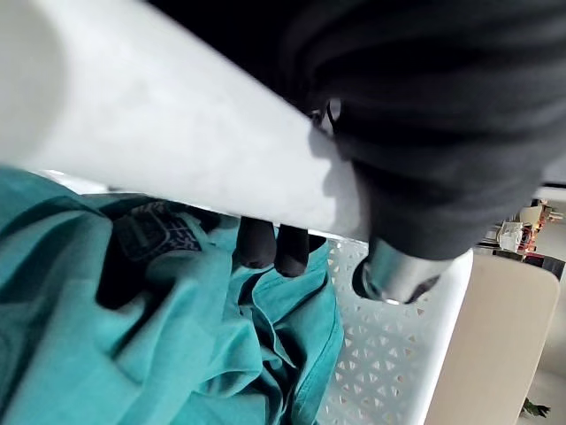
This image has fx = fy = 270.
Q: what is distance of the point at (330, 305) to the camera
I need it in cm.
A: 21.5cm
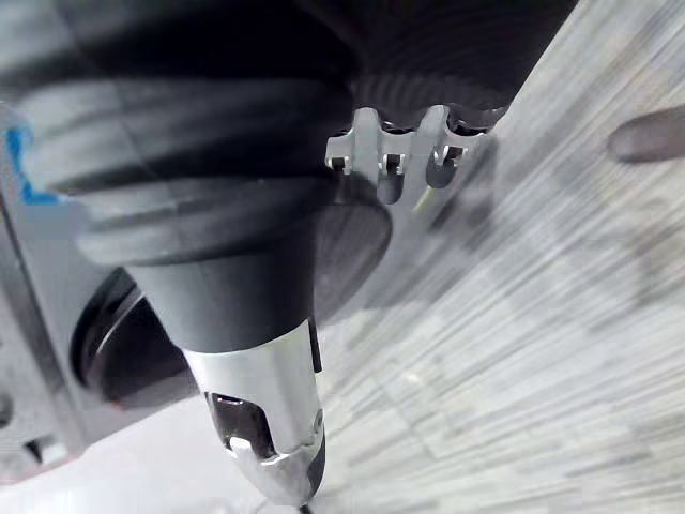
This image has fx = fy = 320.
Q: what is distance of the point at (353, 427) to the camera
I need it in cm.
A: 120.2cm
